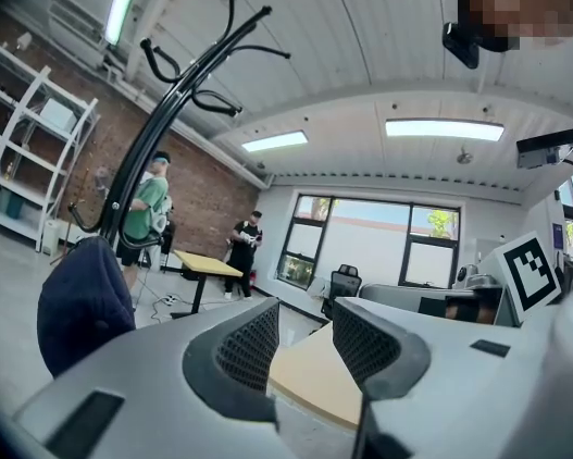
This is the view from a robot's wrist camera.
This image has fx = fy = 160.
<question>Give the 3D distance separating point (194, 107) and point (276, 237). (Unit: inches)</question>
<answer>Around 122.0 in.</answer>
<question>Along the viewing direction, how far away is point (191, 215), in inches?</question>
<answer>Somewhere near 124.8 in.</answer>
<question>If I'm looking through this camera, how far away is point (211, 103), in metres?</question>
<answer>I'd estimate 2.115 m.</answer>
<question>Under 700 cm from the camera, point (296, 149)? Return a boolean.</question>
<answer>True</answer>
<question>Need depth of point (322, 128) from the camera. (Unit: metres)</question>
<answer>It's about 2.063 m away.</answer>
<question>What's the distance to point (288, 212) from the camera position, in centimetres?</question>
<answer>Maybe 389.5 cm.</answer>
